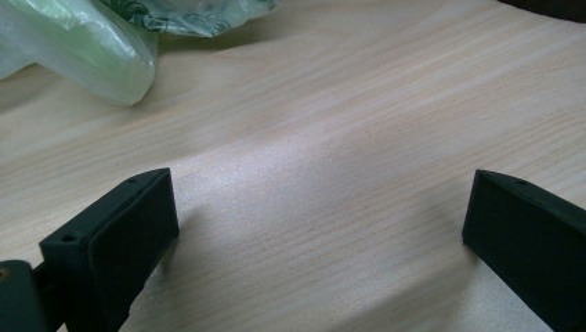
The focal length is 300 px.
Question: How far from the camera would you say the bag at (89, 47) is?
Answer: The bag at (89, 47) is at a depth of 102 millimetres.

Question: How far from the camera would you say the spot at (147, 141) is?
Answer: The spot at (147, 141) is at a depth of 114 millimetres.

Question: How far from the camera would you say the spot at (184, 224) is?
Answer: The spot at (184, 224) is at a depth of 101 millimetres.

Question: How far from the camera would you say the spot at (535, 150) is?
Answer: The spot at (535, 150) is at a depth of 111 millimetres.

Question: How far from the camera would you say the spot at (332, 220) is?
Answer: The spot at (332, 220) is at a depth of 101 millimetres.

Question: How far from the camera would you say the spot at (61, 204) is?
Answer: The spot at (61, 204) is at a depth of 105 millimetres.

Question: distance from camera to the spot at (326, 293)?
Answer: The depth of the spot at (326, 293) is 92 millimetres.

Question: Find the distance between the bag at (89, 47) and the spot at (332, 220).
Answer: Measured in 3D, the distance from the bag at (89, 47) to the spot at (332, 220) is 102 millimetres.

